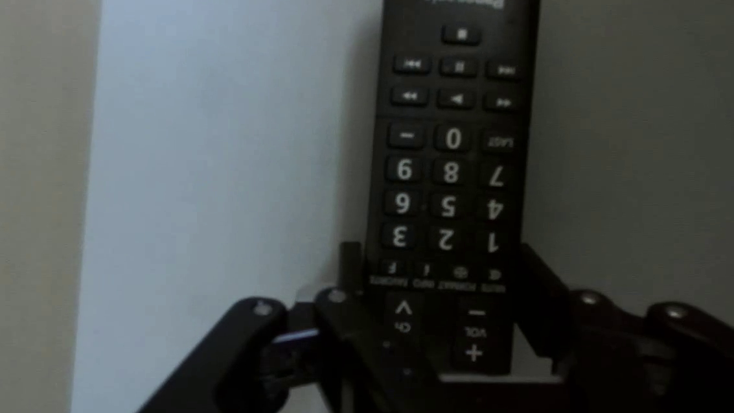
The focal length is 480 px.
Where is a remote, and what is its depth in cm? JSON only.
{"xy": [458, 26], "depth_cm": 15.2}
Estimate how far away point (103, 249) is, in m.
0.173
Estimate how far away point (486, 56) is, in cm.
15.2
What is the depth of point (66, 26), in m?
0.159
